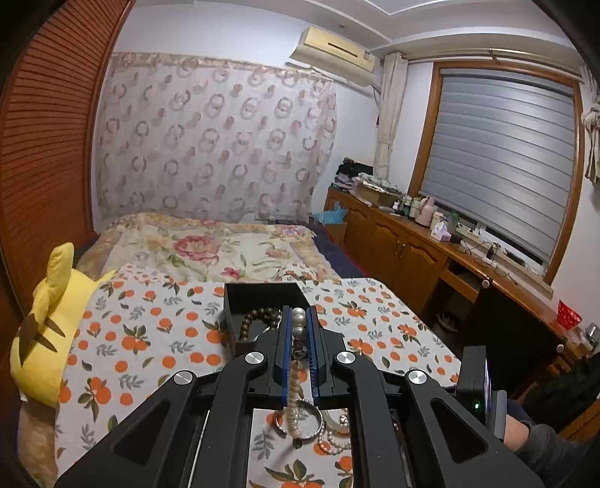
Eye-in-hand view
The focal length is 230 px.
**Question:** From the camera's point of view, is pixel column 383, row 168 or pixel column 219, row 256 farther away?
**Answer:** pixel column 383, row 168

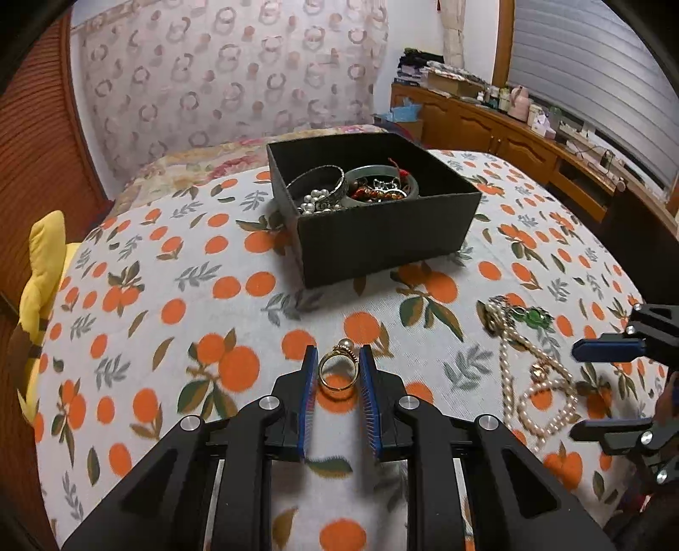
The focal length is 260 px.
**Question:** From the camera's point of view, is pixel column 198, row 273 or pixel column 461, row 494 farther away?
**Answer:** pixel column 198, row 273

